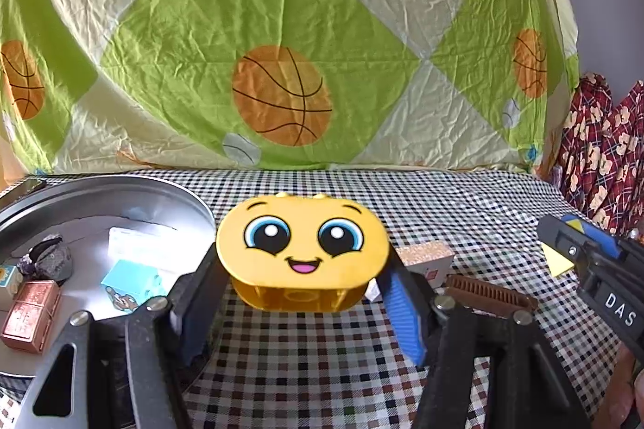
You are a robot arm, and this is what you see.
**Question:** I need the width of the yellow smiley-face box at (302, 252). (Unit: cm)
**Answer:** 6.1 centimeters.

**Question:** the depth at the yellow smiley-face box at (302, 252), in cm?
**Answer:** 9.4 centimeters.

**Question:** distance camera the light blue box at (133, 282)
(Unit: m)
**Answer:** 0.171 meters.

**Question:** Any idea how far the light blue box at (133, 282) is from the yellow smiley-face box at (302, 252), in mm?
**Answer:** 154 millimeters.

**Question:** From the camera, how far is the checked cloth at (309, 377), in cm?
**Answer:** 15.0 centimeters.

